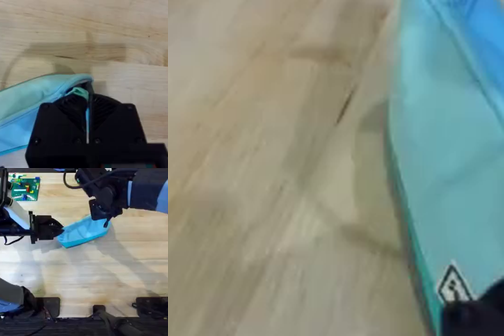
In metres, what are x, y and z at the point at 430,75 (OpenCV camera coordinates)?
(0.038, -0.036, 0.257)

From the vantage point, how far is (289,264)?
30.8 cm

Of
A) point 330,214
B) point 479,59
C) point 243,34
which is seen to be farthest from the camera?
point 243,34

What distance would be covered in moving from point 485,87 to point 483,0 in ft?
0.18

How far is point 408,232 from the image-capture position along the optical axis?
0.31 metres

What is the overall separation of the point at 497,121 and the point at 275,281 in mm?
134

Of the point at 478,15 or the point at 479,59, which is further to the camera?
the point at 478,15

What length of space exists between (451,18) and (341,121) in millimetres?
129

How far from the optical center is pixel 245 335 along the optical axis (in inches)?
11.20

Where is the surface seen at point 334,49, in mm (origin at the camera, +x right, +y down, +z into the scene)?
(0, -73, 412)

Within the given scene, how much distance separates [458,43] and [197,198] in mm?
160

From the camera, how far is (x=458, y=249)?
0.767 ft

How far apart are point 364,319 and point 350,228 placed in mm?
51

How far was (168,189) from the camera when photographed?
1.117 feet

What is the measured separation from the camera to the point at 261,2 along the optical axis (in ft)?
1.46

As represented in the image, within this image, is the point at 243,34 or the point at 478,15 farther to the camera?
the point at 243,34

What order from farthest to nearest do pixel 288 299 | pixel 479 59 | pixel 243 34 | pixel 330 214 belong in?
pixel 243 34 → pixel 330 214 → pixel 288 299 → pixel 479 59

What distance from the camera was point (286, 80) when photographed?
1.290 ft

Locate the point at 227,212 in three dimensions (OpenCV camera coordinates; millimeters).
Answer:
(-52, 22, 330)

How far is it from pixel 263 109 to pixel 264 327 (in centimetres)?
13.7

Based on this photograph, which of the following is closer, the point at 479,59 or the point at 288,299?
the point at 479,59

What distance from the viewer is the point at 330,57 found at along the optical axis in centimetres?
40.6

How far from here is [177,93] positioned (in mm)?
388
